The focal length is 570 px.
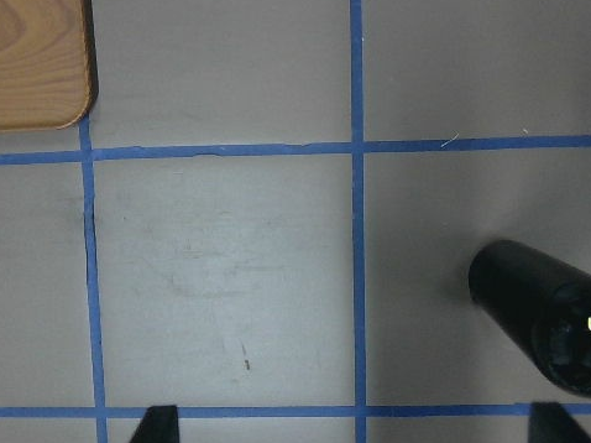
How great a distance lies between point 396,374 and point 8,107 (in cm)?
42.0

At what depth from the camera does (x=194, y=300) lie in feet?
1.711

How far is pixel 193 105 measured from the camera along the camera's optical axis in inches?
19.72

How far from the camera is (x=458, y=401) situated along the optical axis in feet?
1.698

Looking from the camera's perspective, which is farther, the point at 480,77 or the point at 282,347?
the point at 282,347

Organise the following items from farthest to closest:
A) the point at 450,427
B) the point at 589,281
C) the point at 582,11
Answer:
1. the point at 450,427
2. the point at 582,11
3. the point at 589,281

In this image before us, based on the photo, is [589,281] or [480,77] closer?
[589,281]

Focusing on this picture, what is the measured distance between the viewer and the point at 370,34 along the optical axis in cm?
48.4

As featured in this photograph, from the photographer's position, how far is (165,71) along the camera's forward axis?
1.637 feet

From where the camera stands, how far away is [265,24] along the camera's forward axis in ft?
1.604

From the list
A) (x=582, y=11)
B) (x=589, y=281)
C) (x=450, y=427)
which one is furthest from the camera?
(x=450, y=427)

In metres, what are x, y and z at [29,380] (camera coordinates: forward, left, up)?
(0.540, 0.248, -0.148)

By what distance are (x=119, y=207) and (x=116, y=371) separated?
0.153 m

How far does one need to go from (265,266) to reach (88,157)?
18.5 cm

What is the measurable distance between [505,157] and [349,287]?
17.7 centimetres

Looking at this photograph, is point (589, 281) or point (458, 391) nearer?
point (589, 281)

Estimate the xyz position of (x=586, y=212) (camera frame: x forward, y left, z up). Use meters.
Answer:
(0.491, -0.252, 0.008)

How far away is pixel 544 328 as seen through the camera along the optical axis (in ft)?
1.109

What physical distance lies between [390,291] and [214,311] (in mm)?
159

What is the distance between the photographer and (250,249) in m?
0.513

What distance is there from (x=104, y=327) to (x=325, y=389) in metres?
0.210

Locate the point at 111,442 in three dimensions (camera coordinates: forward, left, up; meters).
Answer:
(0.542, 0.171, -0.206)

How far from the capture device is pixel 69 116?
0.504 metres
